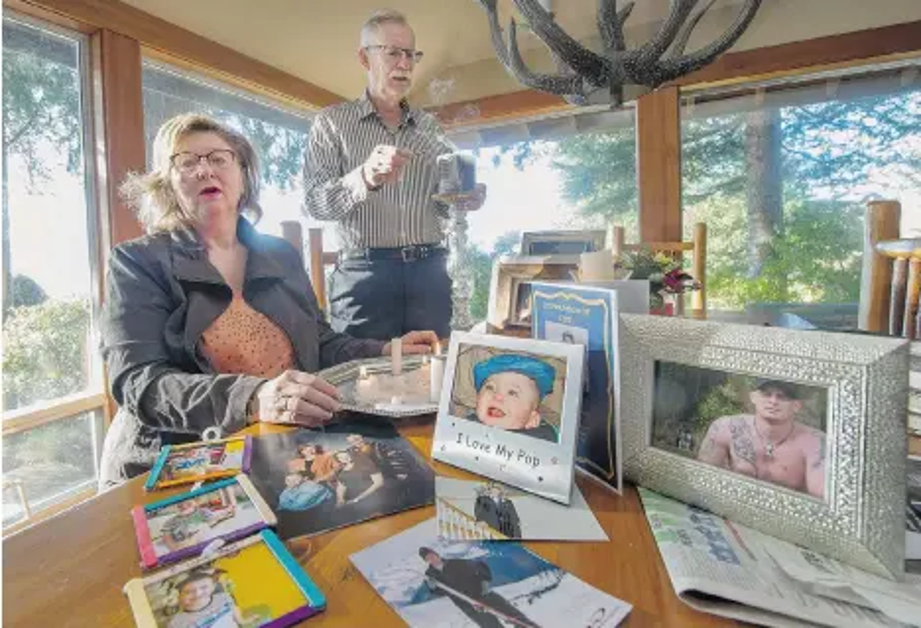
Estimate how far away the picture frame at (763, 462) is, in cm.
46.3
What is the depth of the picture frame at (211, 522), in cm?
53.4
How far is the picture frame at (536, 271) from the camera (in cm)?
156.4
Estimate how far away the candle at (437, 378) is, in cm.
92.7
